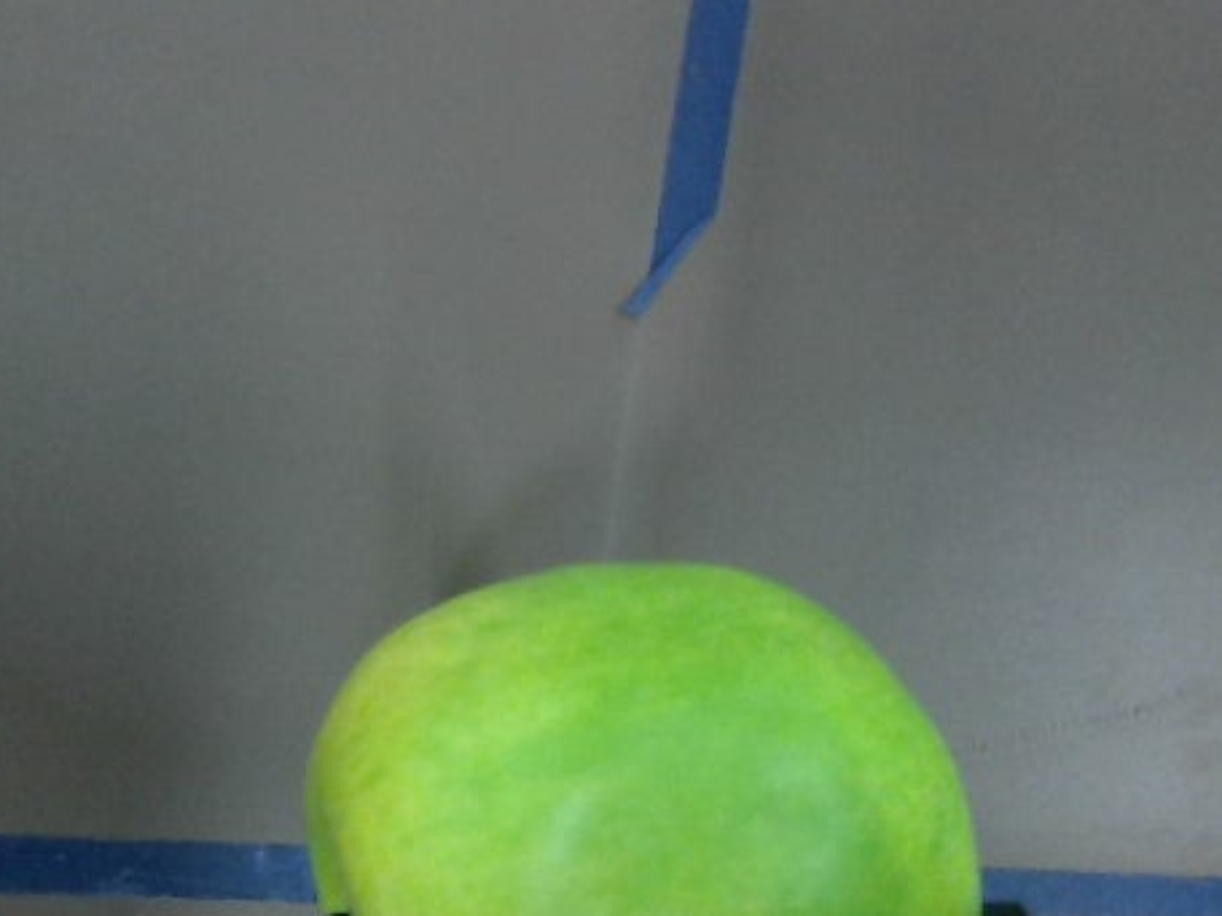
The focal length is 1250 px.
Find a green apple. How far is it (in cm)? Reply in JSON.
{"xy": [637, 828], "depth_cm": 14.8}
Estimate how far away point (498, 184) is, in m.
0.199
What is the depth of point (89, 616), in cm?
19.6
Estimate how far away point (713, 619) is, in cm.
17.2
